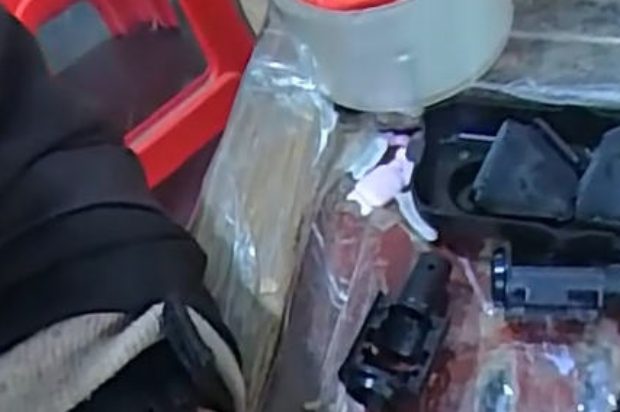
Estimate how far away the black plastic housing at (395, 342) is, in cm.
26.8
